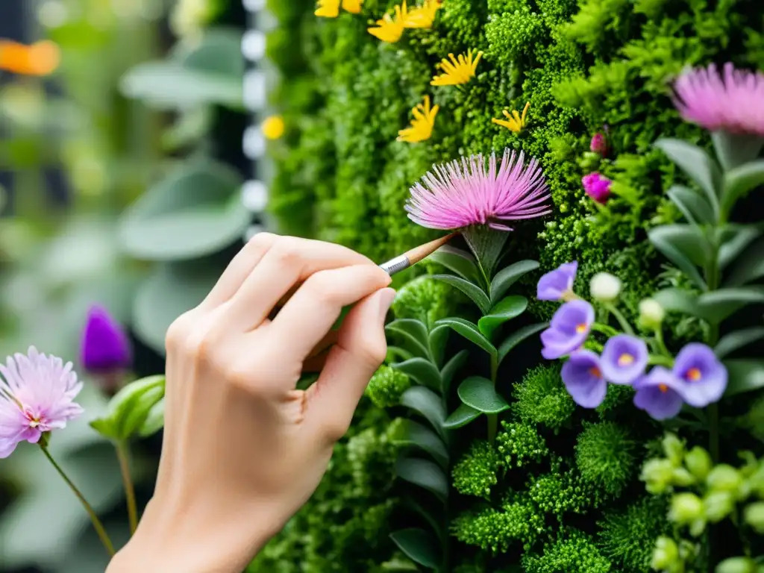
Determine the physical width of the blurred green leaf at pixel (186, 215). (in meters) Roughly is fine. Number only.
0.06
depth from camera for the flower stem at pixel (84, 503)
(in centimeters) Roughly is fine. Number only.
44
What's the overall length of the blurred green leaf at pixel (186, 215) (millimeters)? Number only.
86
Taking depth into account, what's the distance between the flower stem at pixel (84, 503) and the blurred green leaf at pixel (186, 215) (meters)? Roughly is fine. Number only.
0.32
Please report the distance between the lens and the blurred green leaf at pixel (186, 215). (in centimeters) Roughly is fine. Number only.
73
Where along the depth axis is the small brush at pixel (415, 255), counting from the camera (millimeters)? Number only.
411
